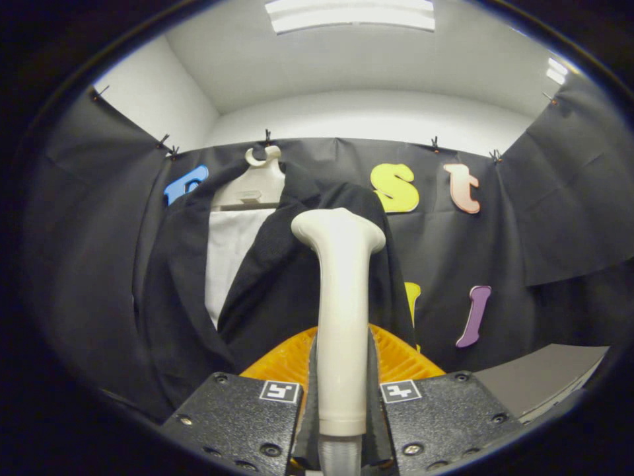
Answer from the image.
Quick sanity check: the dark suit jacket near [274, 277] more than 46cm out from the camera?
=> no
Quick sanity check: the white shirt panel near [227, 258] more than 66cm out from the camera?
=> no
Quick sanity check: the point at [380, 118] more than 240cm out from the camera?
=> no
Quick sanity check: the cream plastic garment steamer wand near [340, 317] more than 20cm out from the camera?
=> no
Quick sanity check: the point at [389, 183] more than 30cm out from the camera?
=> yes
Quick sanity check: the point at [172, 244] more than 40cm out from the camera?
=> no
